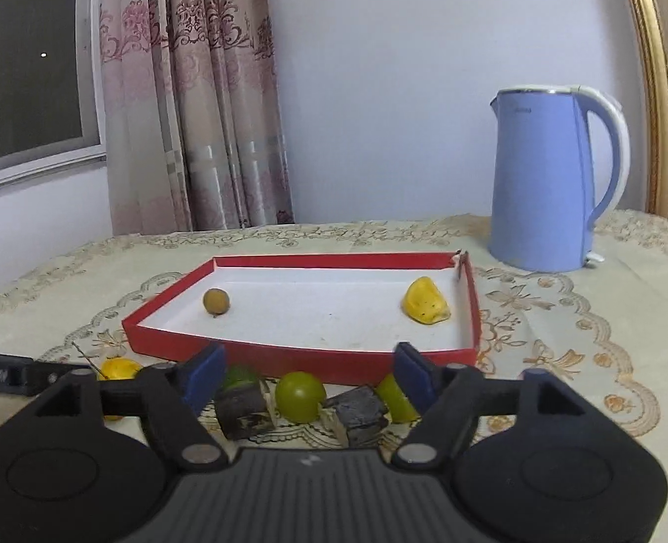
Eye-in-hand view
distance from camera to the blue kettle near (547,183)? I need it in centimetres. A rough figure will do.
39 cm

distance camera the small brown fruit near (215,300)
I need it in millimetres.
380 mm

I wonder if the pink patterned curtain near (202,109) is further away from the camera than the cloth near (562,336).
yes

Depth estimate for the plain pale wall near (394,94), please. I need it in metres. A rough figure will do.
1.10 m

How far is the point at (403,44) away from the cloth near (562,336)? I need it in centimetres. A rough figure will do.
107 cm

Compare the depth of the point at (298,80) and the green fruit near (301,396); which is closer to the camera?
the green fruit near (301,396)

